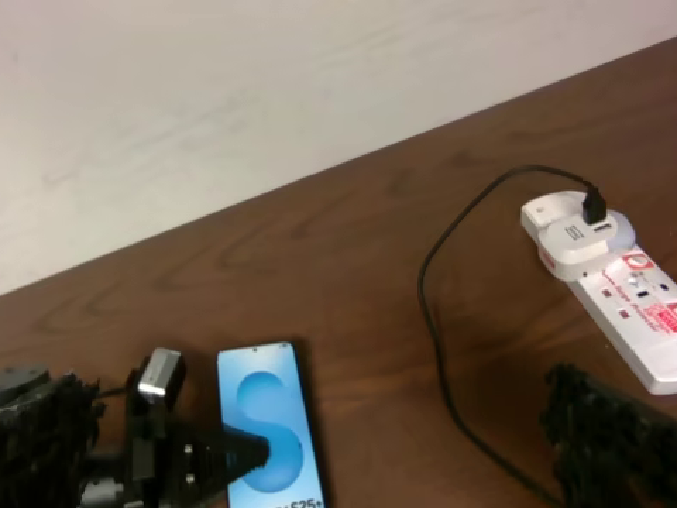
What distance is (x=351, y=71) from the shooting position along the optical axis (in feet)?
1.822

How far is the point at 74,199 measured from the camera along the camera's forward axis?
0.597 meters

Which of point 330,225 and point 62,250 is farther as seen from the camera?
point 62,250

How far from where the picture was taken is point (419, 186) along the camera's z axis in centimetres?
57.3

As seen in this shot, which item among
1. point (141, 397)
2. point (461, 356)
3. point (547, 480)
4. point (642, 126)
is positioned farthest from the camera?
point (642, 126)

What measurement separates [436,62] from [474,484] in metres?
0.463

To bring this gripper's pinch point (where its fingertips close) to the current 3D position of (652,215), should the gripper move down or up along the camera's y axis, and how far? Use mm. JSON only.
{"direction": "up", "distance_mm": 71}

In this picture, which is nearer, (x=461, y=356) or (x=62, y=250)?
(x=461, y=356)

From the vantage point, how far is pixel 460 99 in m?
0.610

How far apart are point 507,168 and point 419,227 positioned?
127mm

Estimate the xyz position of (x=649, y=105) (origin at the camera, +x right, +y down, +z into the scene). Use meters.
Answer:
(0.353, -0.170, 0.541)

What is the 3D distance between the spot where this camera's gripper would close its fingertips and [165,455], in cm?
29.4

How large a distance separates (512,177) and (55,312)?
0.647 m

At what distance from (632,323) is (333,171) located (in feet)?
1.325

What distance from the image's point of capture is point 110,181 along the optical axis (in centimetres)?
59.0

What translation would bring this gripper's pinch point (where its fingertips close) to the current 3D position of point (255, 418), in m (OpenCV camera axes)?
(-0.066, 0.109, 0.302)

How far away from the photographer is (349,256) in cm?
53.6

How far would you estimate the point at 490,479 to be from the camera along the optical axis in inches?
13.76

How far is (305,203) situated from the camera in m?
0.622

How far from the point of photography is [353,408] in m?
0.417

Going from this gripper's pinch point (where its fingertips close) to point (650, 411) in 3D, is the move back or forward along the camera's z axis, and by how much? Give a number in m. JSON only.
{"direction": "back", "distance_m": 0.018}

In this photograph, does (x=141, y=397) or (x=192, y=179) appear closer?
(x=141, y=397)

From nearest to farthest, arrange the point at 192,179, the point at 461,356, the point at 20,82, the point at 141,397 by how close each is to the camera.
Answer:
the point at 141,397 < the point at 461,356 < the point at 20,82 < the point at 192,179

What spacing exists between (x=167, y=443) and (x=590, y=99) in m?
0.601

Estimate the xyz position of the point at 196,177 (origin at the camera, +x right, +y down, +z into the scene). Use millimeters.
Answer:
(-194, -105, 613)

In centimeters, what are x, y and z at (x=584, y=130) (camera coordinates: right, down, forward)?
(28.4, -14.3, 54.7)

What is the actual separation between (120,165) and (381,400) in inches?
17.26
